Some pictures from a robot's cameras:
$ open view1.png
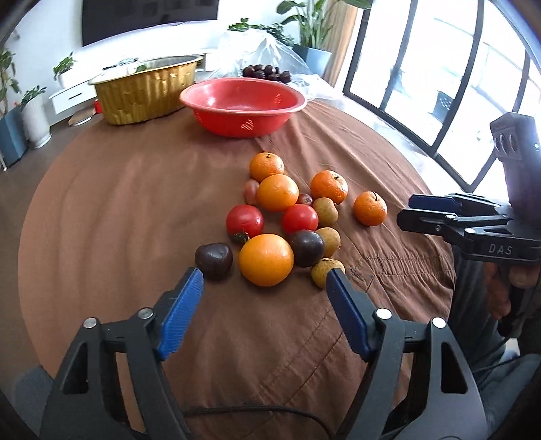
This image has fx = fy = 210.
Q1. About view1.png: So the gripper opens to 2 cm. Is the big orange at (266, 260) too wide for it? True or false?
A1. True.

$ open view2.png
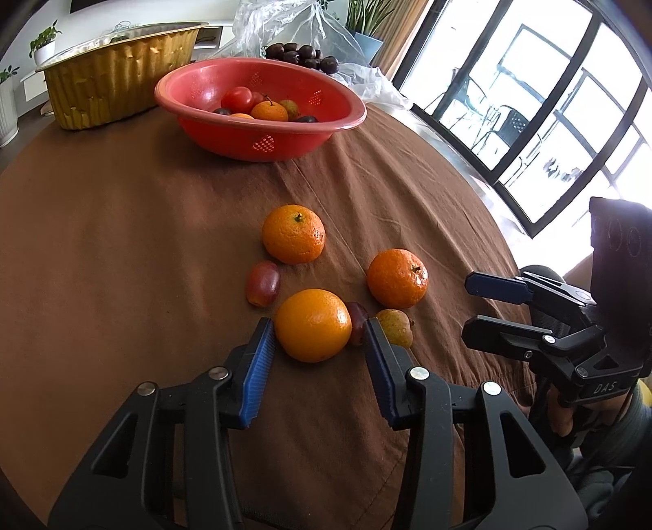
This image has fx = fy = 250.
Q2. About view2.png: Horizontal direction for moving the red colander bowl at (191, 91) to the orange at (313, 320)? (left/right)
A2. right

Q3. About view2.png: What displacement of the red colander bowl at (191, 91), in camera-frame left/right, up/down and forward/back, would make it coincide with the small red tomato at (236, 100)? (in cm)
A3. right 5.2, down 2.0, forward 0.7

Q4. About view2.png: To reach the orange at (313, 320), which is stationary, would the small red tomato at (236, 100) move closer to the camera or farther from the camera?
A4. closer

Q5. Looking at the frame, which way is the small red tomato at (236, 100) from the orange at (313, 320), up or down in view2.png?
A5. up

